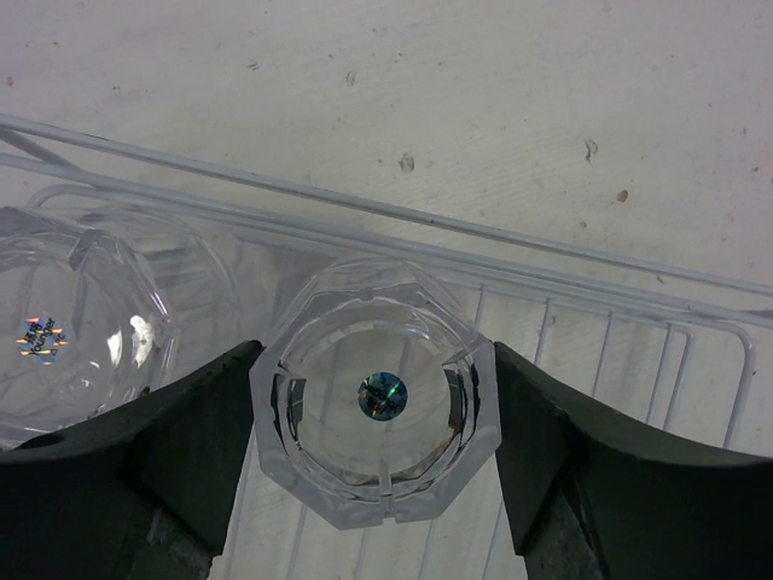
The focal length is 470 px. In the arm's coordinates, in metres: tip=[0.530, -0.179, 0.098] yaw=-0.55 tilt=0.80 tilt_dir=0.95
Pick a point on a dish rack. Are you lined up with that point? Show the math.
Dish rack: at (656, 338)
Going straight down, the gripper lands at: (368, 371)
Offset right in the picture ≈ 0.150 m
Offset up in the picture ≈ -0.002 m
Picture right, in the arm's axes = (cos(yaw), sin(yaw)) = (cos(-0.55), sin(-0.55)) = (0.853, -0.523)
Picture up, in the arm's axes = (-sin(yaw), cos(yaw)) = (0.523, 0.853)
Move = offset right * picture right + offset up * picture up = 0.150 * (0.853, -0.523) + (-0.002) * (0.523, 0.853) = (0.127, -0.080) m
New position = tip + move = (0.530, -0.179) + (0.127, -0.080) = (0.657, -0.259) m
Distance to move = sqrt(0.127^2 + (-0.080)^2) = 0.150 m
Lined up (within 0.02 m)? 0.150 >= 0.02, so no
